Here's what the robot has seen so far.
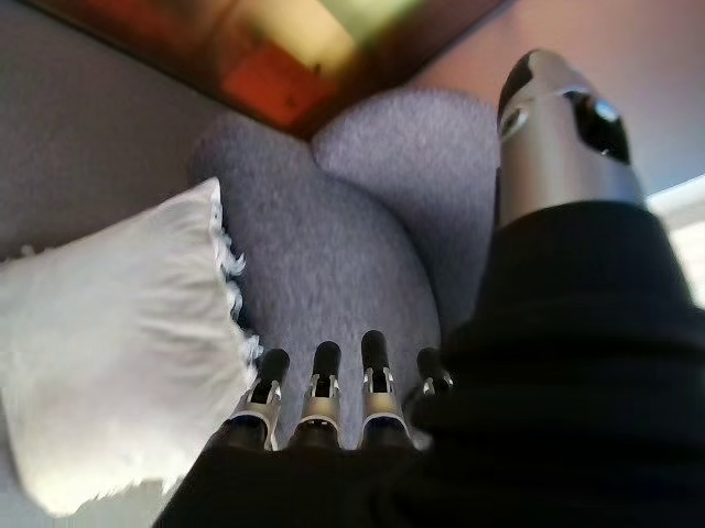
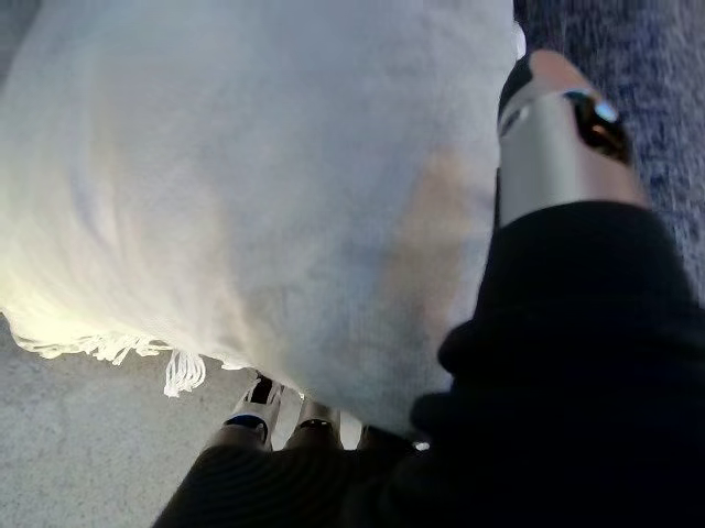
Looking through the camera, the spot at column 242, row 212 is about 99 millimetres away.
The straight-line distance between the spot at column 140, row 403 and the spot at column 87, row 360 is 60 millimetres.
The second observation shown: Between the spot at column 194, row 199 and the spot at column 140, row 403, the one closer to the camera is the spot at column 194, row 199.
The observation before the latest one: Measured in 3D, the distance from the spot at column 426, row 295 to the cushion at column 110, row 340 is 682 millimetres.
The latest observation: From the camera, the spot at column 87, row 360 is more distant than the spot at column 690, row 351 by 255 millimetres.
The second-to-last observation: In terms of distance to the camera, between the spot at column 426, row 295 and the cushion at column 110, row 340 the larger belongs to the spot at column 426, row 295.
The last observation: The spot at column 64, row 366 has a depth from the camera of 284 millimetres.
